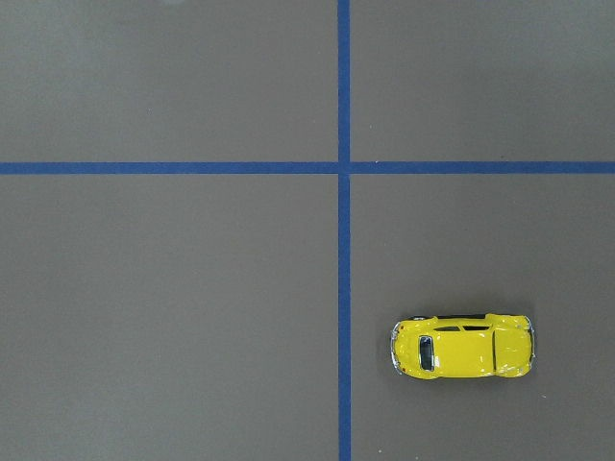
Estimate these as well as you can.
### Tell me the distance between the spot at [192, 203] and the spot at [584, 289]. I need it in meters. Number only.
0.331

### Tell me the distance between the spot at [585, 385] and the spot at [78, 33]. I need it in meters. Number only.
0.513

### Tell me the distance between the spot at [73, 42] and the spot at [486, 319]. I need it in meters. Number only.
0.406

